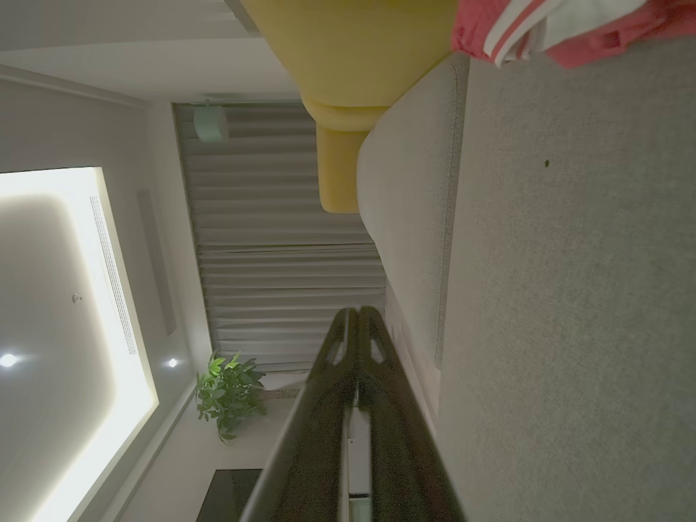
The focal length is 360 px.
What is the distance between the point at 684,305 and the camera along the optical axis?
120mm

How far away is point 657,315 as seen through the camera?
0.130 meters

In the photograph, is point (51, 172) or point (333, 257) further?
point (333, 257)

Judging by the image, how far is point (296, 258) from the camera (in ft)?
12.559

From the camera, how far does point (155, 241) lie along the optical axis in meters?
3.534

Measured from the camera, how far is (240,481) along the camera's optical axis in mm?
2658

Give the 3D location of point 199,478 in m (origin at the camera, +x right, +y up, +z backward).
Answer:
(-1.230, -1.795, -2.805)

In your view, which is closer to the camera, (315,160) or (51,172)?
(51,172)

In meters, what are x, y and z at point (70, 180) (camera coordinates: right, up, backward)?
(-1.938, 0.565, -2.535)

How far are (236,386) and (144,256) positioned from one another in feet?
4.875

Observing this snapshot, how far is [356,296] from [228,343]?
1583 mm

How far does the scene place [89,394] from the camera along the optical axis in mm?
2675

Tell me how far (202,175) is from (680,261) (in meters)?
3.874

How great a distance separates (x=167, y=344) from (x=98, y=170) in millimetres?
1806

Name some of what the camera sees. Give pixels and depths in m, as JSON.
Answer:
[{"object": "garment", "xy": [542, 25], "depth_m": 0.139}]

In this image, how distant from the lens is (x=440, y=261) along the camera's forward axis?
1.937ft

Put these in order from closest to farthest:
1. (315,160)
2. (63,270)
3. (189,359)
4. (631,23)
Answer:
(631,23), (63,270), (315,160), (189,359)

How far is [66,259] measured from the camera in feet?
8.268
